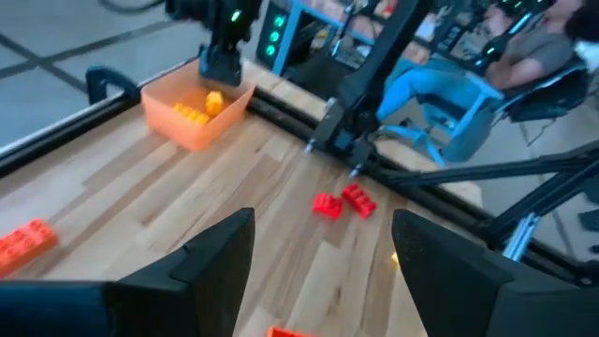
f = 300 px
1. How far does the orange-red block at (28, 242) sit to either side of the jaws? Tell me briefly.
Estimate: 0.309 m to the left.
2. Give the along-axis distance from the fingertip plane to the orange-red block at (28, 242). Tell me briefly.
0.184 m from the fingertips.
